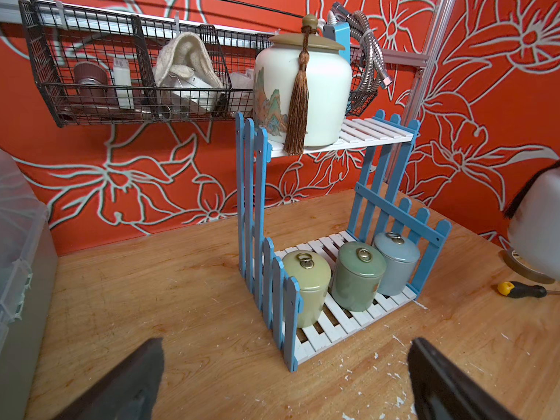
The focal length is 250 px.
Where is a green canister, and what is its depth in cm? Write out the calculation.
Position in the image: (360, 267)
Edges: (343, 307), (368, 245)
Size in pixels = sqrt((368 - 343)^2 + (307 - 245)^2) = 67 px
Physical size ≈ 11.0 cm
Depth = focal length * physical size / size in pixels = 250 * 11.0 / 67 = 41.0 cm
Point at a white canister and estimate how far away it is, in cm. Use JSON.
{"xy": [328, 72], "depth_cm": 27.6}
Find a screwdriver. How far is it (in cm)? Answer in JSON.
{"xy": [515, 290], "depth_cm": 50.3}
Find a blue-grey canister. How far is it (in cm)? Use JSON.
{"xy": [397, 247], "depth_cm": 43.4}
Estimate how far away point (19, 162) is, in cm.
42.8
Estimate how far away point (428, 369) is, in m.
0.08
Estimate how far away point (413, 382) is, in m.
0.09
